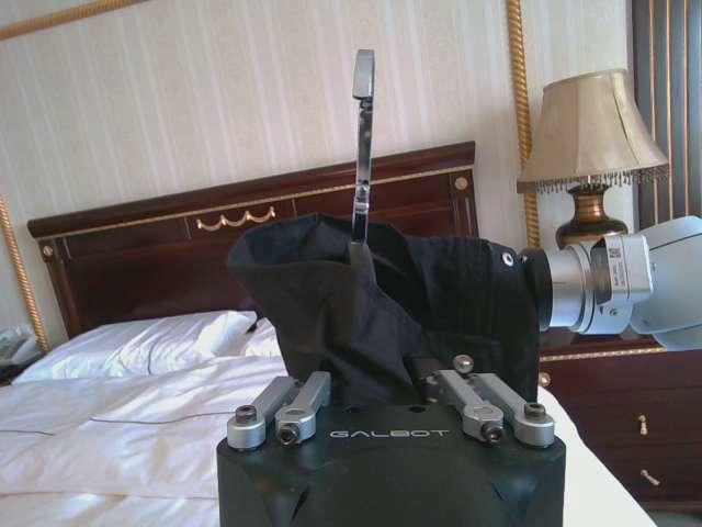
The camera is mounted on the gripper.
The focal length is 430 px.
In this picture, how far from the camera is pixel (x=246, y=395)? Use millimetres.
1010 millimetres
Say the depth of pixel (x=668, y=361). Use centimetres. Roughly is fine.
115 centimetres
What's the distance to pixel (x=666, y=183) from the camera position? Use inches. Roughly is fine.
61 inches
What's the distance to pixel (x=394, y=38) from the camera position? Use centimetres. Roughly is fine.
160 centimetres
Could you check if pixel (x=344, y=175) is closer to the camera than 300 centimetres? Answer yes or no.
yes
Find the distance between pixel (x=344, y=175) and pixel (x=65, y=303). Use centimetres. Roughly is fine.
144 centimetres
